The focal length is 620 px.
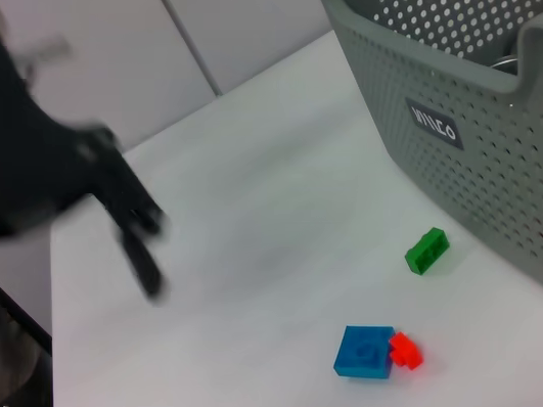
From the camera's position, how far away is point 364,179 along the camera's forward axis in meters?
0.53

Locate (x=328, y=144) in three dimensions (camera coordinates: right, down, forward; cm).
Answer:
(5.5, -5.7, 59.6)

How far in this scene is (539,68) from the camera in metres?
0.23

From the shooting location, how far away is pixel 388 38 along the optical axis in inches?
13.61

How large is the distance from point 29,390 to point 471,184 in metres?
1.48

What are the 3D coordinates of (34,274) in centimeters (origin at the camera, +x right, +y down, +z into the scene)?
(-32.3, 9.7, 86.4)

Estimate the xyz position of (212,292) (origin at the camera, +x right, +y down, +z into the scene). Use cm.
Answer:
(-4.8, 7.2, 50.4)

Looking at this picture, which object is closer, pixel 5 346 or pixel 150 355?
pixel 150 355

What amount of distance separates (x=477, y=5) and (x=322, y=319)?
1.010 ft

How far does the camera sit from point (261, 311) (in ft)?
1.52

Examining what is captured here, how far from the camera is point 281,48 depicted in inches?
31.96

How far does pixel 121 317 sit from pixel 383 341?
25.3cm

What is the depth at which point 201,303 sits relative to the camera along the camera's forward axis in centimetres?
50.1

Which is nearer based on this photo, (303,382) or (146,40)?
(303,382)

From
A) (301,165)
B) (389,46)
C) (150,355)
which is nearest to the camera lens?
(389,46)

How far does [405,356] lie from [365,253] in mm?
112

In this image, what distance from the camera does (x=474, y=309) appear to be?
377 mm

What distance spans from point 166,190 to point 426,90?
0.39 m

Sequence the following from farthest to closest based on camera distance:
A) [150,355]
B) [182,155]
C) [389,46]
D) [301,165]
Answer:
[182,155] → [301,165] → [150,355] → [389,46]

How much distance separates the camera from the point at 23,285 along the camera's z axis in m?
0.87

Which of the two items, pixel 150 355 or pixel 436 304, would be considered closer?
pixel 436 304

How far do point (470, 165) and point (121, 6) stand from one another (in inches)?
20.36

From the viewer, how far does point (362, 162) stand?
549mm
